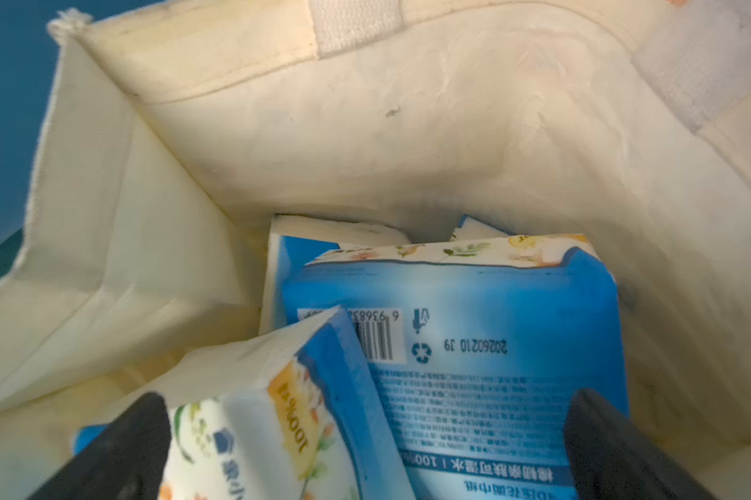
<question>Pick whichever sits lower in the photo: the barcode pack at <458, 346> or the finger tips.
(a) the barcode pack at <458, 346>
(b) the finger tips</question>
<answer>b</answer>
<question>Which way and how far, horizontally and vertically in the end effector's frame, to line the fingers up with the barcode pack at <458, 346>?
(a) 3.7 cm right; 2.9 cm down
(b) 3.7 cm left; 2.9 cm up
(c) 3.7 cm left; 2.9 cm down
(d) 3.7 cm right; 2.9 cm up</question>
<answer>a</answer>
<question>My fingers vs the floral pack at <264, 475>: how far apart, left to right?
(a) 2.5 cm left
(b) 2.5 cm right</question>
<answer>a</answer>
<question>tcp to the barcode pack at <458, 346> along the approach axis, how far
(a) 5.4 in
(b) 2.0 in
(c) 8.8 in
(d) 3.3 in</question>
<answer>b</answer>
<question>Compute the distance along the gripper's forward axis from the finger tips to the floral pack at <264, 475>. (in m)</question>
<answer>0.006 m.</answer>
